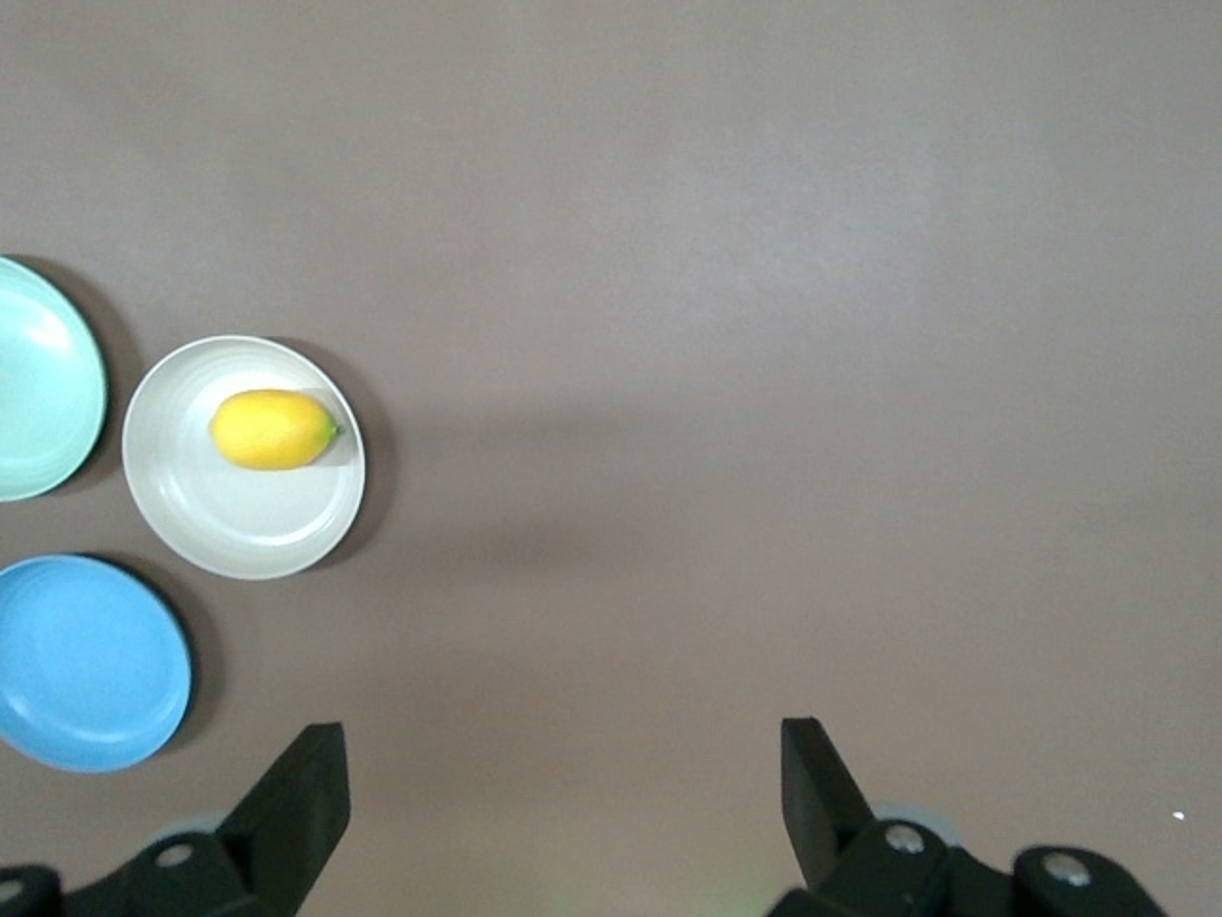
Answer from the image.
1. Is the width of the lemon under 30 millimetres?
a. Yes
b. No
b
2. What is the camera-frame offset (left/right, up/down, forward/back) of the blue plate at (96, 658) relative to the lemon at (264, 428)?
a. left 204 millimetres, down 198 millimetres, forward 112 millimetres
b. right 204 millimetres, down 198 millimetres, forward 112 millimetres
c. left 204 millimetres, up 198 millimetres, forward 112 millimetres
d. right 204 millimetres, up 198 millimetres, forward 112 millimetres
a
